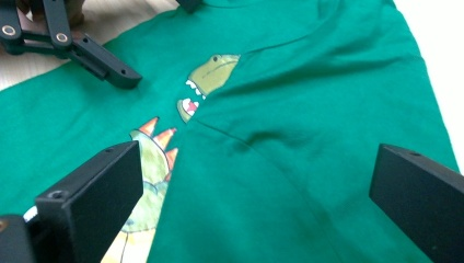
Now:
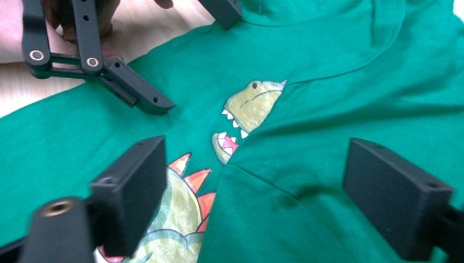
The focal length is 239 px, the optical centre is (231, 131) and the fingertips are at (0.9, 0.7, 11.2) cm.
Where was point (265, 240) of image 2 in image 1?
[222, 179]
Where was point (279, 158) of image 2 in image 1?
[233, 112]
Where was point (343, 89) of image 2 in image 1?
[289, 54]
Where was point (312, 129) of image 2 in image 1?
[262, 89]
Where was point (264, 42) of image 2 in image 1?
[224, 21]
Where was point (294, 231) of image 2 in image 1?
[247, 170]
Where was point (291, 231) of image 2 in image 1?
[244, 170]
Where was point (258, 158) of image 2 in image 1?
[215, 114]
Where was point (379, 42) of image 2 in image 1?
[323, 15]
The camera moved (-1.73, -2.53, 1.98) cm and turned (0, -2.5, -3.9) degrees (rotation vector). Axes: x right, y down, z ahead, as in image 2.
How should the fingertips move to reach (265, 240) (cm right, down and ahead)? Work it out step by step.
In image 1: (222, 179)
Lens distortion: small
With the camera's turn undone = (222, 179) rotated by (0, 2.5, 3.9) degrees = (229, 179)
Parallax in y = 179 - 240 = -61 px
Pixels from centre = 179 - 131 = 48 px
Depth = (focal length * move down - pixels from centre * move ahead) / parallax = (239 * (-2.53) - 48 * 1.98) / (-61) = (-604.67 - 95.04) / (-61) = -699.71 / (-61) = 11.5 cm
Right of the camera = (x - centre x) * depth / focal length = (265 - 231) * 11.5 / 239 = 1.6 cm
Down from the camera = (y - centre y) * depth / focal length = (240 - 131) * 11.5 / 239 = 5.2 cm
From the fingertips = (right, down, depth) - fingertips = (1.6, 5.2, 11.5) - (0.9, 0.7, 11.2) = (0.7, 4.5, 0.3) cm
Between the fingers? no
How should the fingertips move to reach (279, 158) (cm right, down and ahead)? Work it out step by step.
In image 1: (233, 112)
Lens distortion: small
With the camera's turn undone = (233, 112) rotated by (0, 2.5, 3.9) degrees = (245, 113)
Parallax in y = 113 - 158 = -45 px
Pixels from centre = 113 - 131 = -18 px
Depth = (focal length * move down - pixels from centre * move ahead) / parallax = (239 * (-2.53) - (-18) * 1.98) / (-45) = (-604.67 - (-35.64)) / (-45) = -569.03 / (-45) = 12.6 cm
Right of the camera = (x - centre x) * depth / focal length = (279 - 231) * 12.6 / 239 = 2.5 cm
Down from the camera = (y - centre y) * depth / focal length = (158 - 131) * 12.6 / 239 = 1.4 cm
From the fingertips = (right, down, depth) - fingertips = (2.5, 1.4, 12.6) - (0.9, 0.7, 11.2) = (1.6, 0.7, 1.4) cm
Between the fingers? maybe
